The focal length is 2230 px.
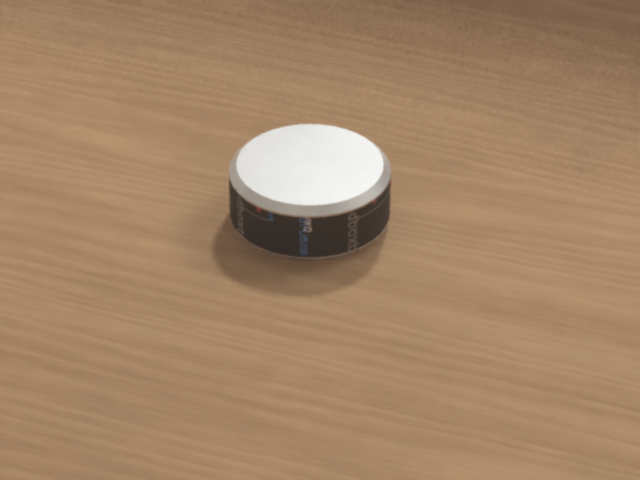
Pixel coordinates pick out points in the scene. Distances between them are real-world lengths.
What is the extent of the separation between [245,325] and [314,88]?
9.00 inches

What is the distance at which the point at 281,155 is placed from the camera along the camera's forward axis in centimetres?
117.4

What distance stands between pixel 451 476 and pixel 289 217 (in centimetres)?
18.4

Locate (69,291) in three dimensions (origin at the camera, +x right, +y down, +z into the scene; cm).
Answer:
(-12.7, 2.6, 113.5)

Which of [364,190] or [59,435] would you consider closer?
[59,435]

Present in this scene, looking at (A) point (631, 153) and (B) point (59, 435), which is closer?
(B) point (59, 435)

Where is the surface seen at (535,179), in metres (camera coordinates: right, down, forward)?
(0.118, -0.033, 1.219)

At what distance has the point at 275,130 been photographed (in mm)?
1194

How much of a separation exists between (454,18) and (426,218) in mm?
216

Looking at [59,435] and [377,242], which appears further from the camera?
[377,242]

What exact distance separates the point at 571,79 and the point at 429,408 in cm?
31.6

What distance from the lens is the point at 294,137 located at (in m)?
1.189

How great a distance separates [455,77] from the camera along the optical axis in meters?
1.307

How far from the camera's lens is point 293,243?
114.7 cm

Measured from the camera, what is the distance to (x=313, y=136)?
1190 millimetres

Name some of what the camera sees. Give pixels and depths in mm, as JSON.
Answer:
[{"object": "can", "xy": [309, 192], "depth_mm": 1146}]

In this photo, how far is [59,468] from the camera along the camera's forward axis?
102.4 centimetres

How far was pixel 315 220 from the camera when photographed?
44.79 inches
